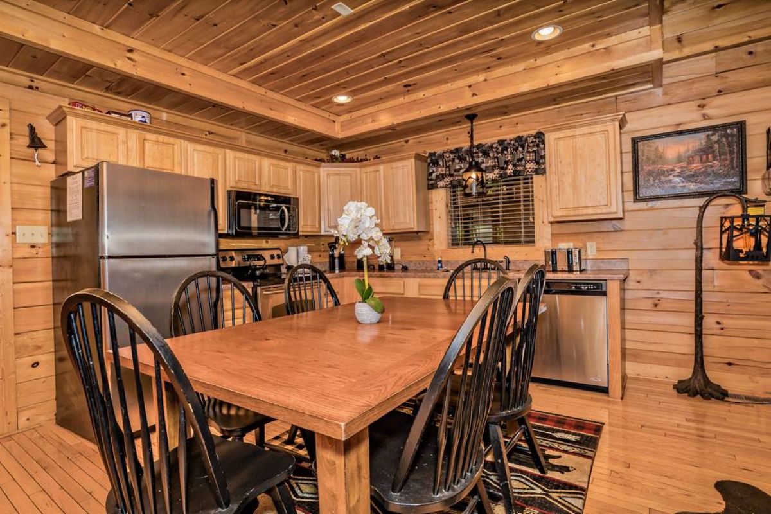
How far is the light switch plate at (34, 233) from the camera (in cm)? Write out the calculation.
Edges: (15, 234), (48, 235)
Actual span ≈ 22.5 cm
Span in the image = √((48 - 15)² + (235 - 234)²) = 33 px
Focal length ≈ 410 px
Depth = focal length × actual span / span in the image = 410 × 22.5 / 33 = 279.5 cm
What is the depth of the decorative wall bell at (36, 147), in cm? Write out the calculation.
Edges: (28, 123), (39, 166)
Actual span ≈ 29.3 cm
Span in the image = √((39 - 28)² + (166 - 123)²) = 44 px
Depth = focal length × actual span / span in the image = 410 × 29.3 / 44 = 273.0 cm
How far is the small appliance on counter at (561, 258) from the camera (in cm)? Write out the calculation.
Edges: (544, 261), (582, 260)
Actual span ≈ 31.5 cm
Span in the image = √((582 - 544)² + (261 - 260)²) = 38 px
Depth = focal length × actual span / span in the image = 410 × 31.5 / 38 = 339.9 cm
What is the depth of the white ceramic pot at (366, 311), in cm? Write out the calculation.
Edges: (354, 313), (381, 313)
Actual span ≈ 12.3 cm
Span in the image = 381 - 354 = 27 px
Depth = focal length × actual span / span in the image = 410 × 12.3 / 27 = 186.8 cm
